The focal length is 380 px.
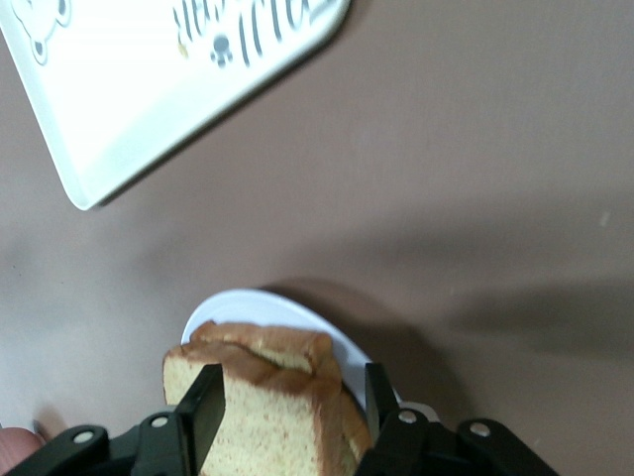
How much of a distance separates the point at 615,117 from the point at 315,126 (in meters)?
0.142

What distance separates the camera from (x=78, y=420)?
633 mm

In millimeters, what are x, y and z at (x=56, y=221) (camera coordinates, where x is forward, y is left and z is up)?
(474, 327, 22)

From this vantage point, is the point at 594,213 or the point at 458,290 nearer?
the point at 594,213

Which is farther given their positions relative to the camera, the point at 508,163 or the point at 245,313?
the point at 245,313

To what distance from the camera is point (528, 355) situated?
0.187 m

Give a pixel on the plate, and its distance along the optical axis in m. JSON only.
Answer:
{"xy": [238, 302], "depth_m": 0.255}

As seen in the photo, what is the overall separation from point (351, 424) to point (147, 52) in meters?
0.301

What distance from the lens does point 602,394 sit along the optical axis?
0.566 ft

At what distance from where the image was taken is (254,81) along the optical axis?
0.239m

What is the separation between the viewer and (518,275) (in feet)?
0.593

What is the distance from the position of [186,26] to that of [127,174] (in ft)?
0.455

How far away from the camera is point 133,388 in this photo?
1.540ft

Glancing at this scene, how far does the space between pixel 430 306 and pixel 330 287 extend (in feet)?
0.217

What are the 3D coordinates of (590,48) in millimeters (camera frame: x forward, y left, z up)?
(146, -104, 73)

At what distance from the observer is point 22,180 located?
1.651ft

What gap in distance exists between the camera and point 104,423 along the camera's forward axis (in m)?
0.563

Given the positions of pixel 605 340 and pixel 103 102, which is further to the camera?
pixel 103 102
